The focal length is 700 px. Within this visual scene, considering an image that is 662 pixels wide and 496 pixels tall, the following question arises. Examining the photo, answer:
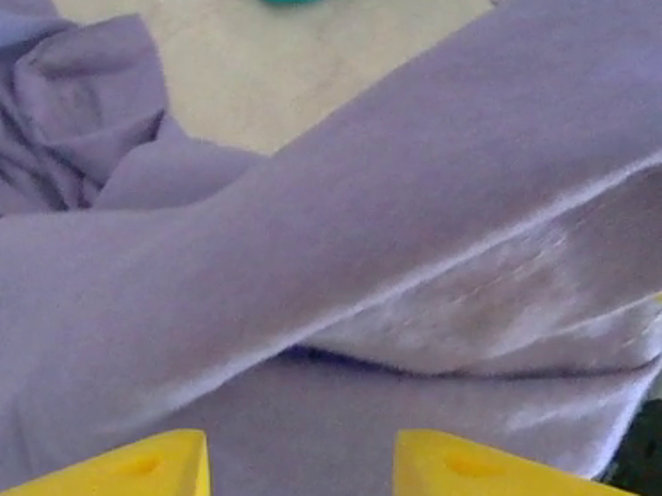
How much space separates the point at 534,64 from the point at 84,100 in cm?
31.8

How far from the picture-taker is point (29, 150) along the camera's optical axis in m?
0.32

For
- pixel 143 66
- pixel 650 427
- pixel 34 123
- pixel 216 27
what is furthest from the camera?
pixel 650 427

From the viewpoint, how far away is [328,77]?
0.48 metres

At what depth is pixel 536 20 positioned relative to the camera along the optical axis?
0.09m

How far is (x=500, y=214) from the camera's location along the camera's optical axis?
0.262ft

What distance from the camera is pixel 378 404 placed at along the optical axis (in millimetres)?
112

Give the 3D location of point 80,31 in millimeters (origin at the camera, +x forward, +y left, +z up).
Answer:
(355, 132, 114)

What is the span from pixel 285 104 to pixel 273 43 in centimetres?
4.6

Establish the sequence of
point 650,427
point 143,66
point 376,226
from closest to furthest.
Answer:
1. point 376,226
2. point 143,66
3. point 650,427

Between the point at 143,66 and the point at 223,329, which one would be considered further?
the point at 143,66

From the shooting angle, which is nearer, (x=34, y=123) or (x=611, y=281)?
(x=611, y=281)

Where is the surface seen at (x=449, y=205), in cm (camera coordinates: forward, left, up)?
(8.1, -1.4, 0.5)

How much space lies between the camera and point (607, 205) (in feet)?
0.28

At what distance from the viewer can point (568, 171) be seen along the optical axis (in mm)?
78

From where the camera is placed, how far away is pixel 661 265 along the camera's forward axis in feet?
0.29

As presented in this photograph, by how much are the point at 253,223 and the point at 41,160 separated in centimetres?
26.4

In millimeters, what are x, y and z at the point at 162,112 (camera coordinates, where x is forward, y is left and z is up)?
(349, 86, 69)

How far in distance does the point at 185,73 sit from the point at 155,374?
1.125 feet

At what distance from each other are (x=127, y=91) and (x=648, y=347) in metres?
0.33

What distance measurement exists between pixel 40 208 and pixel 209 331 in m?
0.26

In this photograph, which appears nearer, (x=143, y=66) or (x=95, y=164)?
(x=95, y=164)

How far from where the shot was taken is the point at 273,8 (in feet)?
1.55
